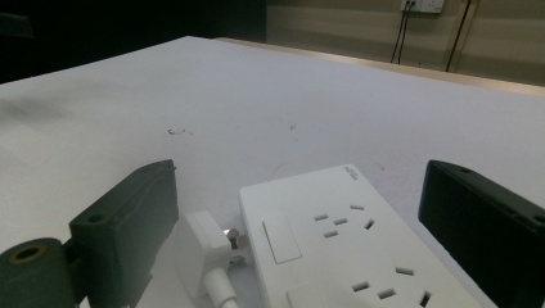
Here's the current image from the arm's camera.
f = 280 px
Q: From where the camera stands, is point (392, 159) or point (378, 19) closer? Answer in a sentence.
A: Point (392, 159) and point (378, 19) differ in depth, and the closer of them is point (392, 159).
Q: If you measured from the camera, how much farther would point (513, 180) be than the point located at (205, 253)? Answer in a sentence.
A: Compared with the point located at (205, 253), point (513, 180) is farther from the lens by 8.2 cm.
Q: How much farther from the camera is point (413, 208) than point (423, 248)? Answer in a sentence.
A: Along the optical axis, point (413, 208) lies beyond point (423, 248) by 5.6 cm.
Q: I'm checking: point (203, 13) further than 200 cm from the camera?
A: no
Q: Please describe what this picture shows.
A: The picture shows the dark jaws of a gripper above a pale tabletop, with a white plug and cable beside a white switched socket panel.
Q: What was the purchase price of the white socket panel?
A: The photo cannot show its price.
